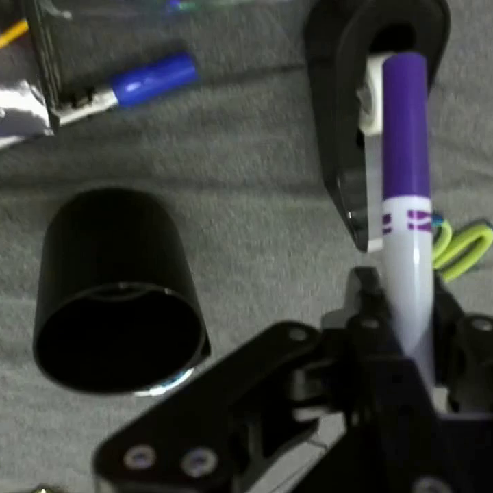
Between the black cup located at (120,336) and the marker located at (409,281), which is nearer the lens?
Answer:
marker
how long is the purple cap actually, not in the image
In cm, please. A rough figure will do. Digits only.
Answer:
4
Tell me how far into the scene the tape roll located at (369,110) sits, measured from the camera. In cm, please. A rough figure will do. Digits only.
Answer:
28
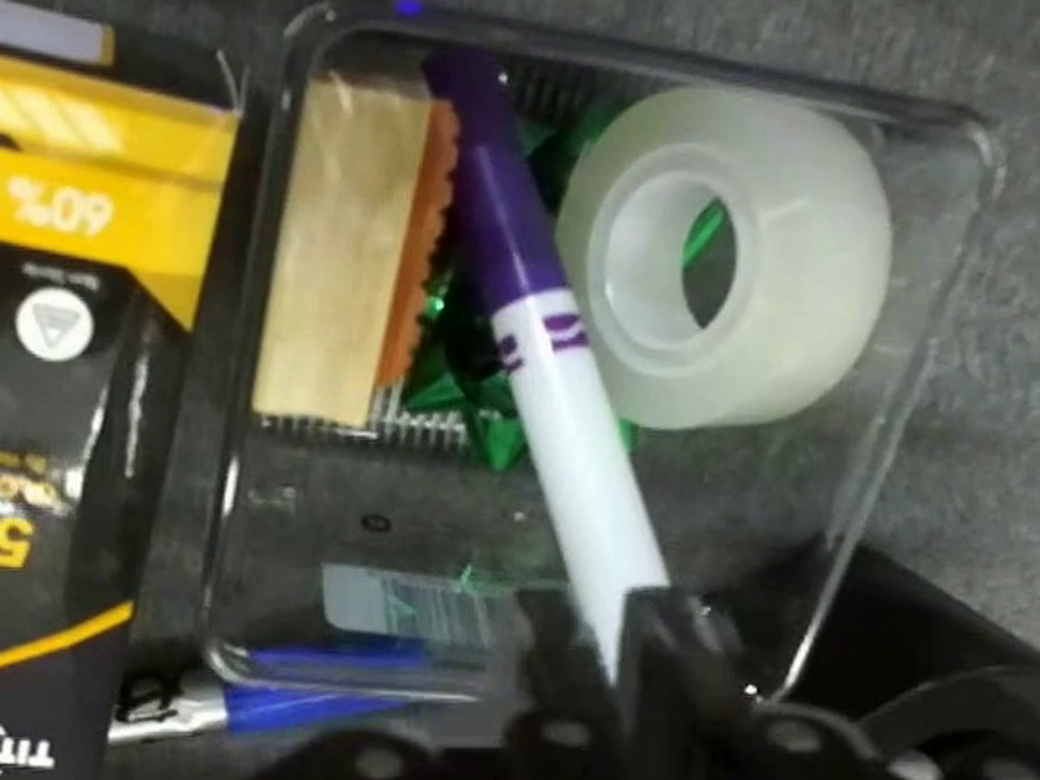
how long is the wooden block located at (360,145) actually, not in the image
In cm, please. A rough figure will do. Digits only.
Answer:
5
Tell me how far into the scene the tape roll located at (711,145) sits, measured from the camera. In cm, please. A rough figure will do. Digits only.
Answer:
20
